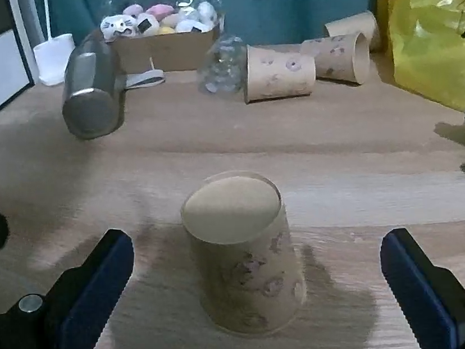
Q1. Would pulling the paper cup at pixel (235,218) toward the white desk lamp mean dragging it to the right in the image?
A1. no

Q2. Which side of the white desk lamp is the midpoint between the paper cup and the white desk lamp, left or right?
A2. right

